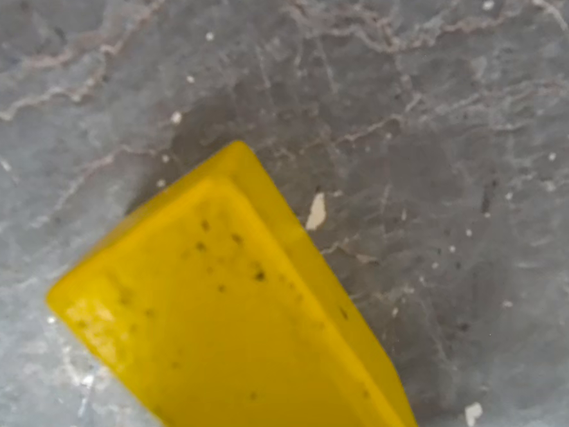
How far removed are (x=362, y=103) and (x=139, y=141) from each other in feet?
0.132

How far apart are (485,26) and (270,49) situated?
39 mm

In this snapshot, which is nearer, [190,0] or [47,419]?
[190,0]

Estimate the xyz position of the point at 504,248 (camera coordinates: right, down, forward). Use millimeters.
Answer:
(47, 7, 86)

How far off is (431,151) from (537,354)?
0.054 metres

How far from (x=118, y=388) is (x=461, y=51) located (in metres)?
0.093

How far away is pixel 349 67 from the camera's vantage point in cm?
7.7

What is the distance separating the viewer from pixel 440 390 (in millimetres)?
97

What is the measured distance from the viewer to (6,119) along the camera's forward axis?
8.1 centimetres

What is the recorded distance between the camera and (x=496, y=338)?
0.093 metres

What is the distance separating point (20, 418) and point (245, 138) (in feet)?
0.236

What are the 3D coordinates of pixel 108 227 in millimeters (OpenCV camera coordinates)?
(-32, 2, 86)

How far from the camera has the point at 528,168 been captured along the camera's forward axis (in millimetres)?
81

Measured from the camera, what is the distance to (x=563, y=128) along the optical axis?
0.079 m

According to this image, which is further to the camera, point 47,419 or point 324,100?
point 47,419

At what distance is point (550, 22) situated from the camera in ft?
0.241

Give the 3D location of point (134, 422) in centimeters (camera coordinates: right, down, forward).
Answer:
(-3.1, 4.2, 9.9)

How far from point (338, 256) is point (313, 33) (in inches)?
1.56

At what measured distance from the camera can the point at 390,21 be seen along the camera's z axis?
0.074 m

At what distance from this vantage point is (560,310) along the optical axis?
0.091m
